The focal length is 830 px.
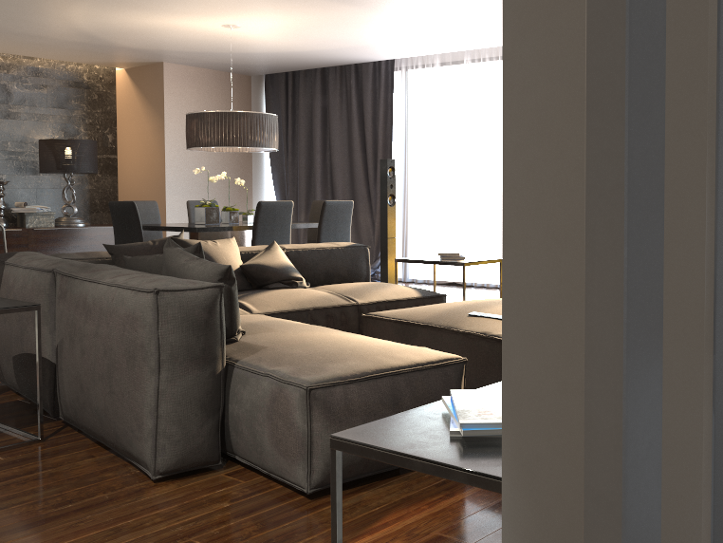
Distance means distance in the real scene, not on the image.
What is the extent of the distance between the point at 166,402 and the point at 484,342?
4.63ft

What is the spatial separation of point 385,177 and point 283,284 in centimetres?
149

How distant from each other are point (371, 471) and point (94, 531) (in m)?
0.90

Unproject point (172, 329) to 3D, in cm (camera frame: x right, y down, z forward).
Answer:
(-65, 20, 293)

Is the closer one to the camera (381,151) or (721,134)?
(721,134)

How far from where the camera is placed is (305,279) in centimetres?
547

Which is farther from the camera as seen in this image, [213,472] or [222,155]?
[222,155]

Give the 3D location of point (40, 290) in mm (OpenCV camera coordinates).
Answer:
(-1441, 80, 3856)

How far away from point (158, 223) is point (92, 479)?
17.0 ft

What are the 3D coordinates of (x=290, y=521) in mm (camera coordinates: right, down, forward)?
(-214, 761, 2599)

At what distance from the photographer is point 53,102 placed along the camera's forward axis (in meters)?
9.46

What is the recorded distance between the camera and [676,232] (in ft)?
2.04

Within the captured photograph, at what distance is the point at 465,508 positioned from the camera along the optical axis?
8.77 feet

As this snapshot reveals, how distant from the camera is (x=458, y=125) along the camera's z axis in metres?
9.12

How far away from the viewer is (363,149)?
9.77 meters

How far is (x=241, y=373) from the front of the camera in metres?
3.06

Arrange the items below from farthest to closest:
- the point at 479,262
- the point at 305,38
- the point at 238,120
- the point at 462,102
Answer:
the point at 462,102, the point at 305,38, the point at 238,120, the point at 479,262

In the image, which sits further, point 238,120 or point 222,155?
point 222,155

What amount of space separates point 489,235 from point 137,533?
6859mm

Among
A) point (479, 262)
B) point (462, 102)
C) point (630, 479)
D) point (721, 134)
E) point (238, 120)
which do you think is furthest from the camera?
point (462, 102)

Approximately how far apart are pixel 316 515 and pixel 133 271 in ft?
4.47

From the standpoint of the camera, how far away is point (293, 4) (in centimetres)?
649

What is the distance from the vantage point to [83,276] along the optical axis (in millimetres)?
3514
